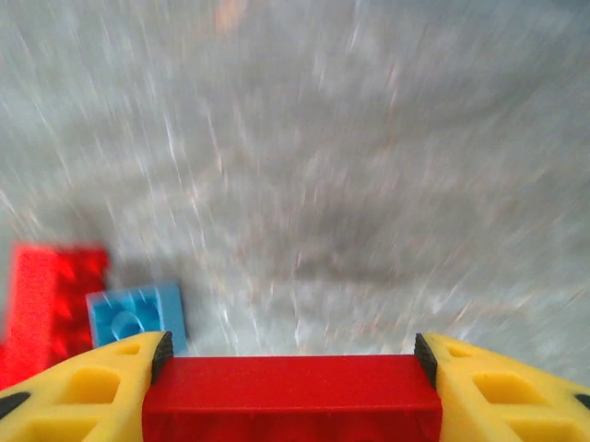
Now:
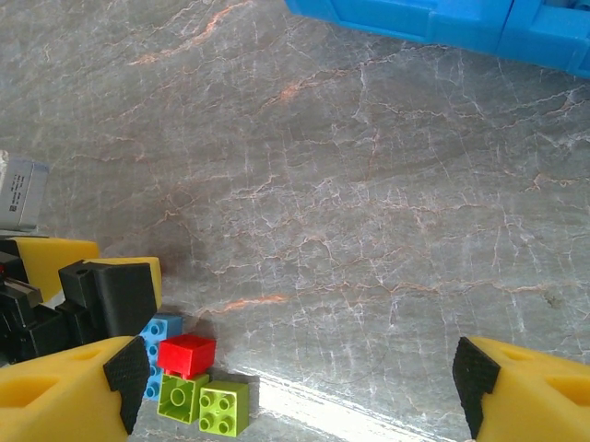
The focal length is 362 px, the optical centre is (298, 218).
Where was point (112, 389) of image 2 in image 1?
on the gripper
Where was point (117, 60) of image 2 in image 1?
out of view
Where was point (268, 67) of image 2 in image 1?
out of view
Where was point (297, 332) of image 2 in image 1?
hidden
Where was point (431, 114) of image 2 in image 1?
[477, 32]
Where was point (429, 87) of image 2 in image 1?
out of view
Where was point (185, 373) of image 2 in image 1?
out of view
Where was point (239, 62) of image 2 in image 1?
out of view
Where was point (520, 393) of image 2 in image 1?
on the gripper
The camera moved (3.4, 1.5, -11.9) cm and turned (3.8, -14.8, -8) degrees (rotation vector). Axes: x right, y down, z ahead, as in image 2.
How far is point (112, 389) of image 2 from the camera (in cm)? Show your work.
Same point in image 1: it moves with the camera, so can't triangulate
Depth ≈ 7.8 cm
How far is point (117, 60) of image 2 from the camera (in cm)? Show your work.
Same point in image 1: out of view, so can't triangulate
Depth ≈ 37.3 cm
